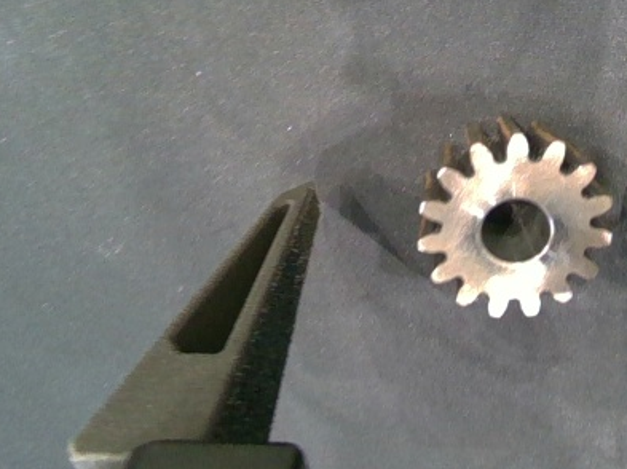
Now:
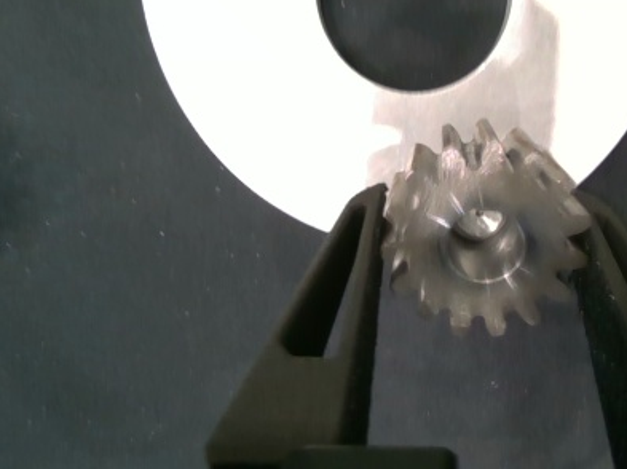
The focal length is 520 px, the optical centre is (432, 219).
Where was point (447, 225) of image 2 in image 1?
moved
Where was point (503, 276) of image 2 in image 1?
moved
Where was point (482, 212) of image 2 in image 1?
moved
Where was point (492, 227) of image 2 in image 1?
moved
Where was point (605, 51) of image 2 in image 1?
out of view
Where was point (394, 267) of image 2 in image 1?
on the gripper
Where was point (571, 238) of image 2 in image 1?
on the gripper
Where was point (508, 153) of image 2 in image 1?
moved
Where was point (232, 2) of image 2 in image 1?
out of view
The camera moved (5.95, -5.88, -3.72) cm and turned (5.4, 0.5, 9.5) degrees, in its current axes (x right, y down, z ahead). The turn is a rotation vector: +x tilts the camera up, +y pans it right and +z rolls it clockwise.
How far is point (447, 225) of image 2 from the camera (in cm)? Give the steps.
Same point in image 1: it moved, so can't triangulate
Depth ≈ 10.3 cm
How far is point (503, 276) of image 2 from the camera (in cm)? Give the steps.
Same point in image 1: it moved, so can't triangulate
Depth ≈ 10.7 cm
